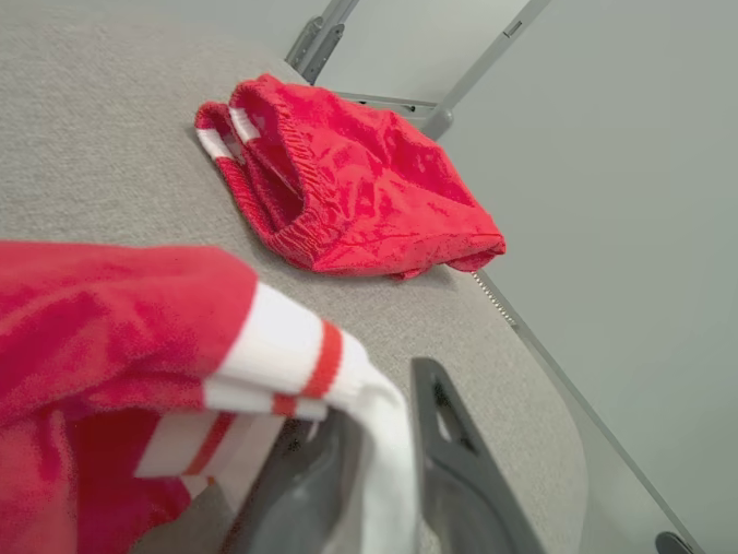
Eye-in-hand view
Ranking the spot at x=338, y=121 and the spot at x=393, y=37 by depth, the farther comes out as the spot at x=393, y=37.
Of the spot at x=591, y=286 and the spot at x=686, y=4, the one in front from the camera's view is the spot at x=686, y=4.
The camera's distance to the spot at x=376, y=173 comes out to 0.38 m.
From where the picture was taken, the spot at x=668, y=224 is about 0.93 m away.
